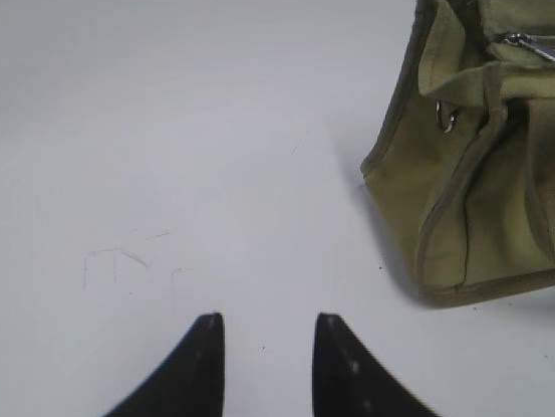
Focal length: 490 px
Which side would I find the yellow bag near <469, 186> on relative to my fingers, left or right?
Answer:
Easy: right.
I need the approach-axis distance from the fingertips to the yellow bag near <469, 186>.
Answer:
Looks like 20.6 cm.
